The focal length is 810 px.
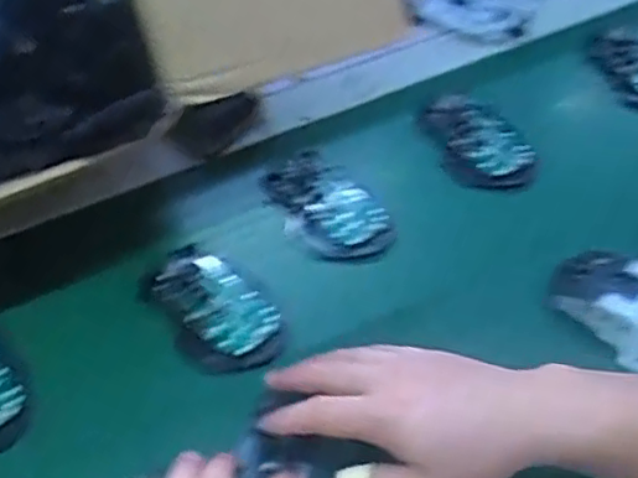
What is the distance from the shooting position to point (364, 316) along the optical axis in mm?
584

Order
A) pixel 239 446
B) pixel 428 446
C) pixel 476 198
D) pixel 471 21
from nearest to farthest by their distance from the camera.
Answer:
pixel 428 446, pixel 239 446, pixel 476 198, pixel 471 21

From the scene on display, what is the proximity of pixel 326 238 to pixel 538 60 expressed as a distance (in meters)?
0.292

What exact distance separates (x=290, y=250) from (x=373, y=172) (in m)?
0.101

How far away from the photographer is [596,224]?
2.034ft

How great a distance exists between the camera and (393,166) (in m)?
0.658

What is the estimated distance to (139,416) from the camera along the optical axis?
53.4 cm

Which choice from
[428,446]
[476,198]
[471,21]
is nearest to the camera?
[428,446]

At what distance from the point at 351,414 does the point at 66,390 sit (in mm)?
201

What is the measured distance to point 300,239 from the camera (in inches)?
24.19

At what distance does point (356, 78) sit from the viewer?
705 mm

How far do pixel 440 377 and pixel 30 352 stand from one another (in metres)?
0.283

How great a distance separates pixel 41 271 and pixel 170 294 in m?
0.125

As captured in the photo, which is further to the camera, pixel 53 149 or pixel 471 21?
pixel 471 21

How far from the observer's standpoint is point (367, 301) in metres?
0.584

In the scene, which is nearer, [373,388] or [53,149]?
[373,388]

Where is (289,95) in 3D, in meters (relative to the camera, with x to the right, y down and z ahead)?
(-0.025, -0.121, 0.684)

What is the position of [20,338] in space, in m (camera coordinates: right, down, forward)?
(-0.207, 0.069, 0.561)

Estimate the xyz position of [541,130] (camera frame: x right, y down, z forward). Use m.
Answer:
(0.187, -0.091, 0.671)

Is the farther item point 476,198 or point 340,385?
point 476,198

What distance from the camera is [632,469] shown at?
432 mm

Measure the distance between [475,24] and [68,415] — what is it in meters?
0.505

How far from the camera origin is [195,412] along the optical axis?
1.751 ft
